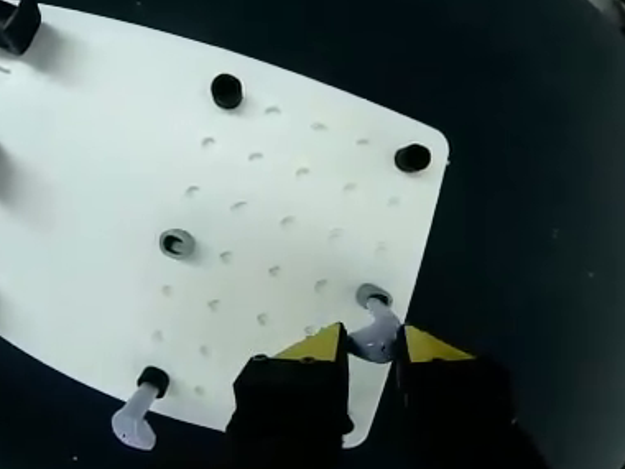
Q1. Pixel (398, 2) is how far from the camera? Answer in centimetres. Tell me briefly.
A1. Pixel (398, 2) has a depth from the camera of 14.6 centimetres.

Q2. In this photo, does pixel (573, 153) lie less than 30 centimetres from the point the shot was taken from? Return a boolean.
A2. True

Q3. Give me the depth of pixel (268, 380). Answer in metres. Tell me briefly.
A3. The z-distance from the camera to pixel (268, 380) is 0.087 metres.

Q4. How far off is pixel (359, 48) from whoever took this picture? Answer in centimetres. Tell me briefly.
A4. Pixel (359, 48) has a depth from the camera of 14.5 centimetres.

